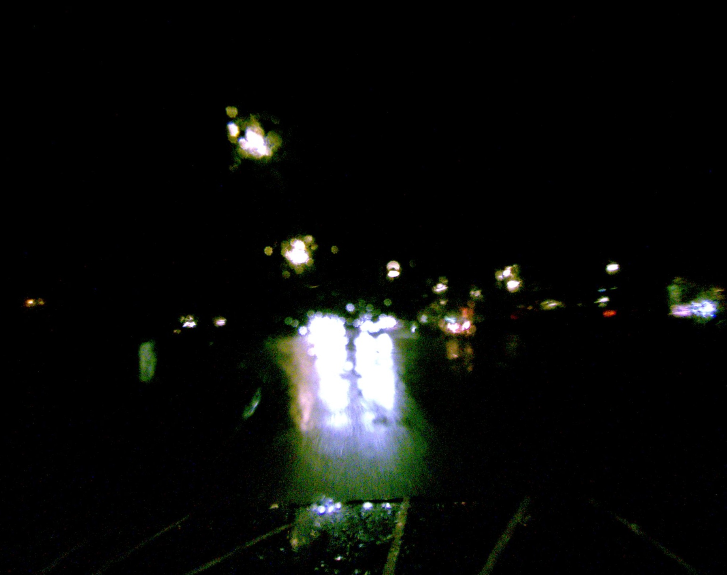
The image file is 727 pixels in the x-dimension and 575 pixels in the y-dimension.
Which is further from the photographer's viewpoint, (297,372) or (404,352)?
(404,352)

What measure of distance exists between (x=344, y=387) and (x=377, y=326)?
23.2 meters

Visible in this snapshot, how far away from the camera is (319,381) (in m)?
9.93

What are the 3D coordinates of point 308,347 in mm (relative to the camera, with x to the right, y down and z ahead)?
(-3152, 3456, 21266)

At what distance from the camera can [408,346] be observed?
17516mm

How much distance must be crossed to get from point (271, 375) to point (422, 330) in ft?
39.9

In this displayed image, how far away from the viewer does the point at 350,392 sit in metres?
8.07

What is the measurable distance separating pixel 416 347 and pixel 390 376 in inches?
304

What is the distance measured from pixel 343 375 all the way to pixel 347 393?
8.51 feet

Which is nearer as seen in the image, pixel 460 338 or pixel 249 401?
pixel 249 401

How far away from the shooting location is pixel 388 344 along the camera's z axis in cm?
1948

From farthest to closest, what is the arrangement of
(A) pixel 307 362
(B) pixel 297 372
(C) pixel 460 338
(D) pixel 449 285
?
1. (D) pixel 449 285
2. (C) pixel 460 338
3. (A) pixel 307 362
4. (B) pixel 297 372

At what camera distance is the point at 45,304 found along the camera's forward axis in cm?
6251

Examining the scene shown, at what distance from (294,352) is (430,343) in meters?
6.87

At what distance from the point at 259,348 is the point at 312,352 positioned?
5.87 metres

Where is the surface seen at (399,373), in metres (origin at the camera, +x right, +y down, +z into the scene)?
(1.02, 2.41, 9.99)

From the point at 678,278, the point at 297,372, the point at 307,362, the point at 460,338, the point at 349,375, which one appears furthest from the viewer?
the point at 460,338

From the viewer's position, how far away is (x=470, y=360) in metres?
11.5

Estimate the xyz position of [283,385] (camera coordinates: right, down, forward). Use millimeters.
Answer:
(-2100, 2582, 9660)

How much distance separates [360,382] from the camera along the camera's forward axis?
928 cm

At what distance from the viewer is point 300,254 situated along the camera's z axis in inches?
1877

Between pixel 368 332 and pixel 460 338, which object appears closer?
pixel 460 338

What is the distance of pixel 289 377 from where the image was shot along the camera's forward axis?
35.7 ft
